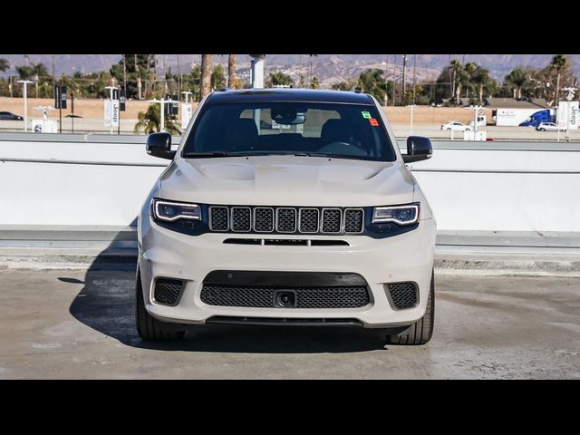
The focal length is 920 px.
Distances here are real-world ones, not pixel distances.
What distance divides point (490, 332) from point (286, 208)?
229 cm

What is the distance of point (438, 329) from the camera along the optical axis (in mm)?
7113

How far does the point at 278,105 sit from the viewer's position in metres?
7.29

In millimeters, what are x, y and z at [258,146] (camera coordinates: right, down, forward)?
(-234, -533, 6906)

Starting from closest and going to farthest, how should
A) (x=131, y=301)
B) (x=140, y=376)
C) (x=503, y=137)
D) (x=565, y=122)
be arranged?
1. (x=140, y=376)
2. (x=131, y=301)
3. (x=565, y=122)
4. (x=503, y=137)

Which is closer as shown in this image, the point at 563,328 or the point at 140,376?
the point at 140,376

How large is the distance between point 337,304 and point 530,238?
5477mm

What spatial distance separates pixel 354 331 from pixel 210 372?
1560mm

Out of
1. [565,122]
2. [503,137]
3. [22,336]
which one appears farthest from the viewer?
[503,137]

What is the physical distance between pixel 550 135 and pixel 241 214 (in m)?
66.6

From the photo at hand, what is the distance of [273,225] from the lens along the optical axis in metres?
5.67

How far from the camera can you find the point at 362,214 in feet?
18.7

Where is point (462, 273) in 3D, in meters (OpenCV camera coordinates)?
(1.82, 0.59, 9.69)

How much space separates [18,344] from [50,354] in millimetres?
392

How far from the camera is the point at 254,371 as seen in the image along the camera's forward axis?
5.72 meters

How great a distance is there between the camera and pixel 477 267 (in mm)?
9734

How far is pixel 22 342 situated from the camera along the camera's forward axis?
6414mm

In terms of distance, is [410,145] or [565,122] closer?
[410,145]

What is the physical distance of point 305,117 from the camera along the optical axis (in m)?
7.21

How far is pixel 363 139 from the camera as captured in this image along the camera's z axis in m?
7.07

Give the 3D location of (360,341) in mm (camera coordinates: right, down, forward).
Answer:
(505, 890, 6625)

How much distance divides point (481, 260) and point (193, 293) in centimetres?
486

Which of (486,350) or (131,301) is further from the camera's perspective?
(131,301)
